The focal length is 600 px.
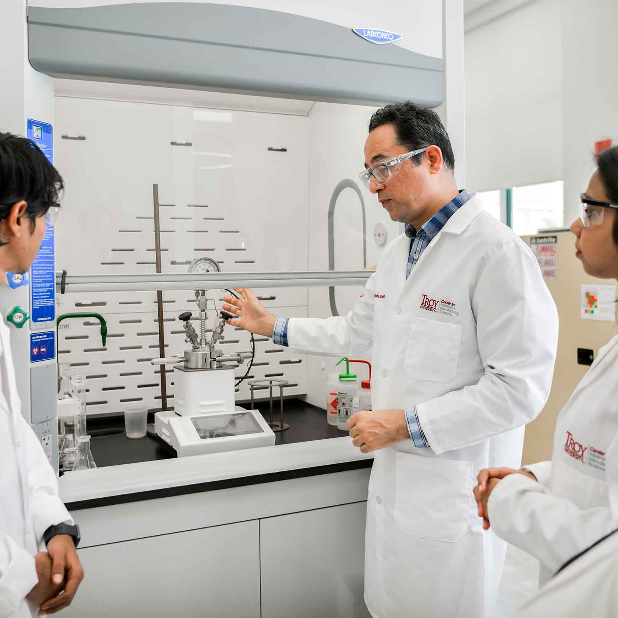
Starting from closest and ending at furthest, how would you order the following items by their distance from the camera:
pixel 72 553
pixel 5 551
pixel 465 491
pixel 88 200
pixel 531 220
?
pixel 5 551 < pixel 72 553 < pixel 465 491 < pixel 88 200 < pixel 531 220

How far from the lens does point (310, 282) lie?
1.96m

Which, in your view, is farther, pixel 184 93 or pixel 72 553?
pixel 184 93

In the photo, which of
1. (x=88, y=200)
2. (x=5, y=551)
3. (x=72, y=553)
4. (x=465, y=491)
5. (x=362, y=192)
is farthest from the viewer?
(x=362, y=192)

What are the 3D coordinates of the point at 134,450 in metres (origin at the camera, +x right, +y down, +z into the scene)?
(-0.55, 0.45, 1.88)

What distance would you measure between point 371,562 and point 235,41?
4.82 feet

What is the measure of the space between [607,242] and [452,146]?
43.6 inches

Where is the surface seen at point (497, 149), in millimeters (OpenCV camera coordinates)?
(1386, -1174, 4395)

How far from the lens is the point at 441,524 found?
1451mm

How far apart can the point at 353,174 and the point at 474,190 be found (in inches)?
116

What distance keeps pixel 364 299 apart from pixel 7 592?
118 cm

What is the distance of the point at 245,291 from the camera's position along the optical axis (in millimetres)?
1874

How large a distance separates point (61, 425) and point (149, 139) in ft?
2.92

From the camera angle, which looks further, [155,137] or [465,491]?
[155,137]

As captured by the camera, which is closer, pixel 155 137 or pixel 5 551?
pixel 5 551

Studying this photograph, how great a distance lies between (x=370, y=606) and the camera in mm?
1626

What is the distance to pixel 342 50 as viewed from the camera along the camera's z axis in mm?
1774

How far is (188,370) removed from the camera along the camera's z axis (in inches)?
75.7

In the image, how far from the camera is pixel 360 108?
1955 mm

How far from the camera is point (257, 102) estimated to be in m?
1.85

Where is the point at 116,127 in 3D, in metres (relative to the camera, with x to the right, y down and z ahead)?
(-0.56, -0.53, 1.75)

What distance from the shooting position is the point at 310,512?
178cm

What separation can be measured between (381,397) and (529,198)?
3238 mm
